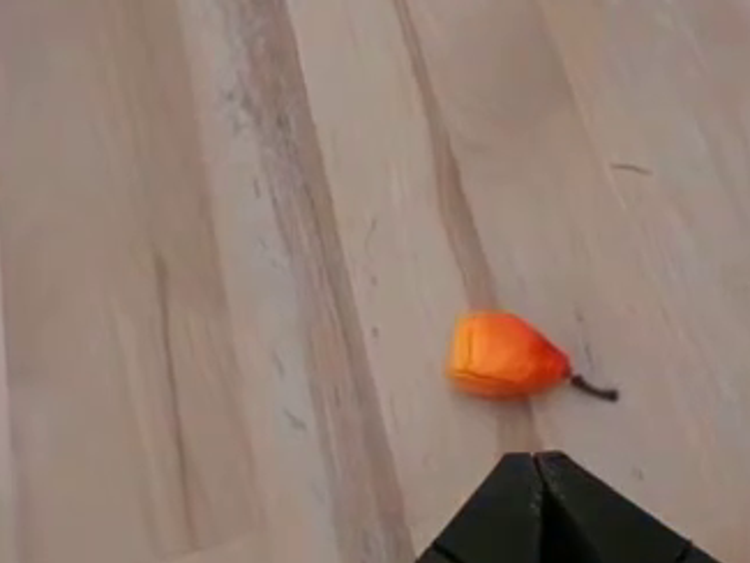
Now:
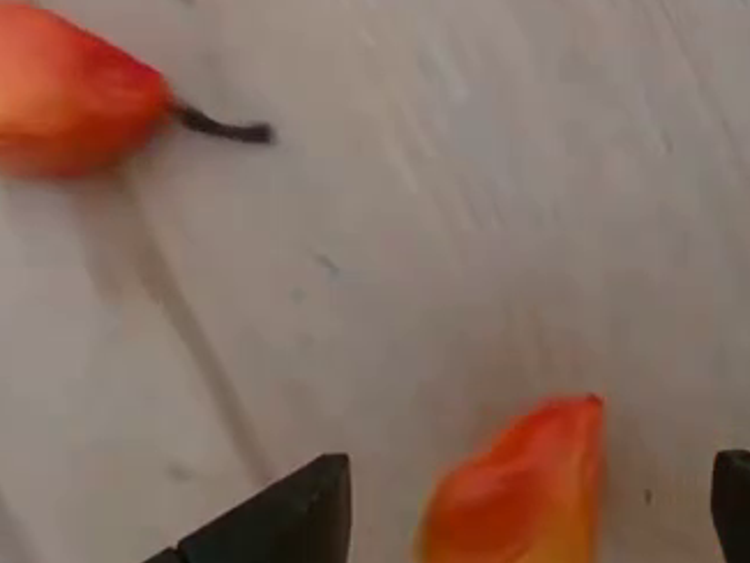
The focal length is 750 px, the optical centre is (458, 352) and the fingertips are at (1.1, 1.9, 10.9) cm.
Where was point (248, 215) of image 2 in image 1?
[597, 437]
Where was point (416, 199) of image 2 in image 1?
[695, 447]
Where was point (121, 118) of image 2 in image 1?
[546, 377]
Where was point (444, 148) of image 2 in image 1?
[716, 422]
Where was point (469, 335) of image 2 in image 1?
[718, 527]
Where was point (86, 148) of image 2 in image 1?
[522, 388]
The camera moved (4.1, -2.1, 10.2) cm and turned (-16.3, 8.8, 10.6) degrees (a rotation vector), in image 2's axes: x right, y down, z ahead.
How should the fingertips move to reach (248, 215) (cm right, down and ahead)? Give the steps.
Match in image 1: (597, 437)
Lens distortion: small
Corrected for the turn = (597, 437) rotated by (16.3, -8.8, -10.6) degrees = (474, 207)
Shift in x = 474 - 248 = 226 px
Pixels from centre = 474 - 458 = 16 px
Depth = (focal length * move right - pixels from centre * move ahead) / shift = (750 * 4.1 - 16 * 10.2) / 226 = (3075 - 163.2) / 226 = 2911.8 / 226 = 12.9 cm
Right of the camera = (x - centre x) * depth / focal length = (248 - 458) * 12.9 / 750 = -3.6 cm
Down from the camera = (y - centre y) * depth / focal length = (215 - 352) * 12.9 / 750 = -2.4 cm
Offset = (right, down, depth) - fingertips = (-3.6, -2.4, 12.9) - (1.1, 1.9, 10.9) = (-4.7, -4.3, 2.0) cm
Between the fingers? no
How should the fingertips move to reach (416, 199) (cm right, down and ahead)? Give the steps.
Match in image 1: (695, 447)
Lens distortion: small
Corrected for the turn = (695, 447) rotated by (16.3, -8.8, -10.6) degrees = (569, 199)
Shift in x = 569 - 416 = 153 px
Pixels from centre = 569 - 458 = 111 px
Depth = (focal length * move right - pixels from centre * move ahead) / shift = (750 * 4.1 - 111 * 10.2) / 153 = (3075 - 1132.2) / 153 = 1942.8 / 153 = 12.7 cm
Right of the camera = (x - centre x) * depth / focal length = (416 - 458) * 12.7 / 750 = -0.7 cm
Down from the camera = (y - centre y) * depth / focal length = (199 - 352) * 12.7 / 750 = -2.6 cm
Offset = (right, down, depth) - fingertips = (-0.7, -2.6, 12.7) - (1.1, 1.9, 10.9) = (-1.8, -4.5, 1.8) cm
Between the fingers? no
